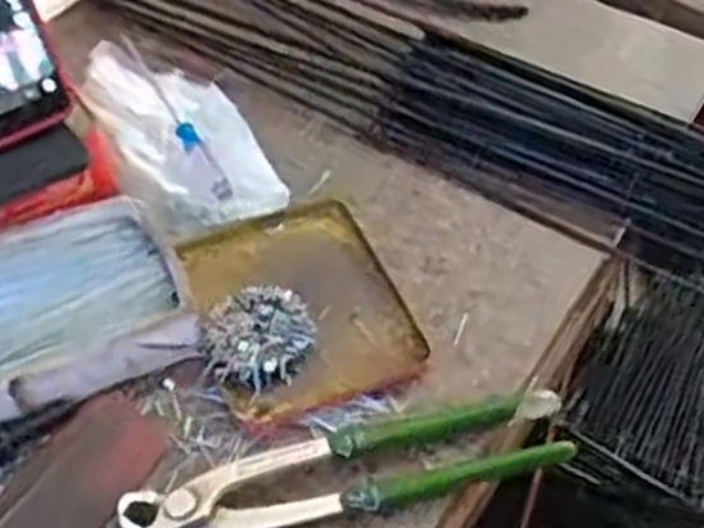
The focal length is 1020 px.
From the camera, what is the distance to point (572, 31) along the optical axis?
0.679m

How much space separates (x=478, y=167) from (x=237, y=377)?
19.6 centimetres

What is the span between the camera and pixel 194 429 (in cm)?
47.3

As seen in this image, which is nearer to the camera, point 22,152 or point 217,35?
point 22,152

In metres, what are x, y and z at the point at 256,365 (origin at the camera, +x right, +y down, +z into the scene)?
(-0.046, 0.049, 0.486)

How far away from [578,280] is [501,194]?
0.237ft

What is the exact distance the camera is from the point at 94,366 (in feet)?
1.543

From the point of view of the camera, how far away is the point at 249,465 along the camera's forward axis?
17.49 inches

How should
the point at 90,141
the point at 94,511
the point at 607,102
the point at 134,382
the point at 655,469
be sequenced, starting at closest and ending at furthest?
1. the point at 94,511
2. the point at 134,382
3. the point at 90,141
4. the point at 607,102
5. the point at 655,469

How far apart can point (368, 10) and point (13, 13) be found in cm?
25.0

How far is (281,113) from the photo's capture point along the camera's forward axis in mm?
613

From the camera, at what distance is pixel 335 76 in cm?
63.0

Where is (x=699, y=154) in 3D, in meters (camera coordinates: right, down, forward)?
(0.197, -0.061, 0.576)

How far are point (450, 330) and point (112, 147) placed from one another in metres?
0.200

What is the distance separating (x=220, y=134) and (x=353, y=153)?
0.079 metres

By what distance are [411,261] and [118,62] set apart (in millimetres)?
198

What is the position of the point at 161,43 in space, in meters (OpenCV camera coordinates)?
(-0.120, -0.138, 0.657)

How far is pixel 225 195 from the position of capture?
548mm

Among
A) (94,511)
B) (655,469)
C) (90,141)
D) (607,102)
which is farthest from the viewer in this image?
(655,469)

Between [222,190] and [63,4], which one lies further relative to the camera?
[63,4]

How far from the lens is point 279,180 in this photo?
1.842 ft

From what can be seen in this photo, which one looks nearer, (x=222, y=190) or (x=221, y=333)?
(x=221, y=333)

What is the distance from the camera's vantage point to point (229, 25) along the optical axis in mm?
657
